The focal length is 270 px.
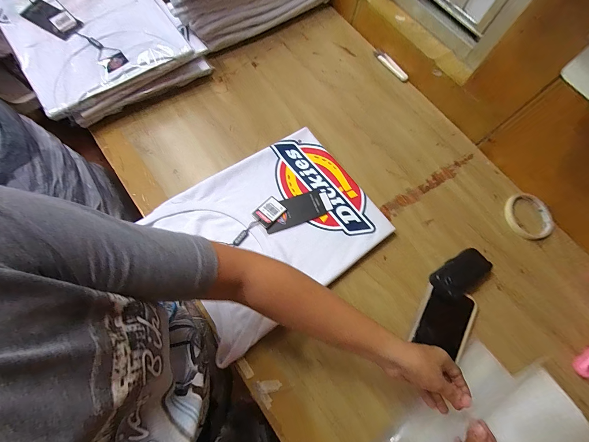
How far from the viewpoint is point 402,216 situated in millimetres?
490

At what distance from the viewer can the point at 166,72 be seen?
49.8cm

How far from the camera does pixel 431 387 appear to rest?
308 mm

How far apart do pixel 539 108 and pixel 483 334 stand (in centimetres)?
38.8

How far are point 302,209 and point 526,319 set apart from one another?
414 mm

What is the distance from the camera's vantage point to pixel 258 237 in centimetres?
43.9

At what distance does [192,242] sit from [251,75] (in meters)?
0.465

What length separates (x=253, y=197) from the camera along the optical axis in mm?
464

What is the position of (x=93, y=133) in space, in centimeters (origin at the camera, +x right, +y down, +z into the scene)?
(-36.6, -16.0, 48.9)

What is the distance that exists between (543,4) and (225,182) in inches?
20.77

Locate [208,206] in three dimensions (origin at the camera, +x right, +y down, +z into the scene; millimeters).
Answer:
(-145, -24, 451)

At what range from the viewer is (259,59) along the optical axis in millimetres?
587

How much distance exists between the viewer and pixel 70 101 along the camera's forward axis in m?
0.437

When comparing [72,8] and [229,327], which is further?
[72,8]

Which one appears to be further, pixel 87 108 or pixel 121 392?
pixel 87 108

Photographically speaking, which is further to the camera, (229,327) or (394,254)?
(394,254)

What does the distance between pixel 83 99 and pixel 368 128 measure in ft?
1.667

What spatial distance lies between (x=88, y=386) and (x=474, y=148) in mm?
678

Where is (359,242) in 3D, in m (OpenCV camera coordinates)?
(0.109, 0.035, 0.448)

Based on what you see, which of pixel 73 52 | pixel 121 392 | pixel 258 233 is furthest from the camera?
pixel 73 52

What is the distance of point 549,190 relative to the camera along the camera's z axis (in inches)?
19.43

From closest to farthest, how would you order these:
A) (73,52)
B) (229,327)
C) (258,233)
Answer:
(229,327)
(258,233)
(73,52)

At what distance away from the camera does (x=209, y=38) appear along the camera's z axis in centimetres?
54.8
